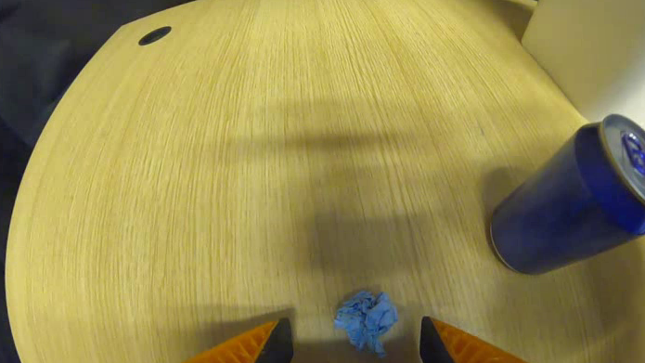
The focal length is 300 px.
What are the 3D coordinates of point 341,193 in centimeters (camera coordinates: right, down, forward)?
(1.2, 0.8, 17.7)

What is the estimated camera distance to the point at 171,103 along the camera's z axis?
23.0 cm

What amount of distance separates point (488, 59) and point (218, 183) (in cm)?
28.1

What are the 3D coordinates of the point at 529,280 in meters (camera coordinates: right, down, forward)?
(0.126, 0.068, 0.140)

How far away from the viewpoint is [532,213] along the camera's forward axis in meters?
0.116

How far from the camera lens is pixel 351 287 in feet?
0.488

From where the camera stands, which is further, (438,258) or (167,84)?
(167,84)

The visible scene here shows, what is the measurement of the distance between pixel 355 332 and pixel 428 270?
0.056 metres

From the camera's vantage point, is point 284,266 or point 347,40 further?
point 347,40

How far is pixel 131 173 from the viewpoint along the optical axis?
0.643ft

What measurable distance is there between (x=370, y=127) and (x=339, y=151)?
3.2 cm

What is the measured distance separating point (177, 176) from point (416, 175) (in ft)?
0.528

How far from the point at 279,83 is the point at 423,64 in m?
0.128

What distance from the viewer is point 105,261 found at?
0.162 meters

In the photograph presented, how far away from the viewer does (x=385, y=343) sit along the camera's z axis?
13.2 centimetres

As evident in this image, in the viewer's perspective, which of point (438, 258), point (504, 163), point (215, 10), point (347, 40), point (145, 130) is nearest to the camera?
point (438, 258)

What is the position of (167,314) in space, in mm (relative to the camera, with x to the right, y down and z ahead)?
(-96, 87, 144)

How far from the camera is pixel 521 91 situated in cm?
22.3

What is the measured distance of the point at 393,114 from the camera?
0.682ft

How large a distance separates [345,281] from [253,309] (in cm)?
5.4

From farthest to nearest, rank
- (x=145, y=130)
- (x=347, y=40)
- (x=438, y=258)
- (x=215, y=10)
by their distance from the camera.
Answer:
(x=215, y=10), (x=347, y=40), (x=145, y=130), (x=438, y=258)

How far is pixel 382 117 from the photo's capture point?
0.207 m
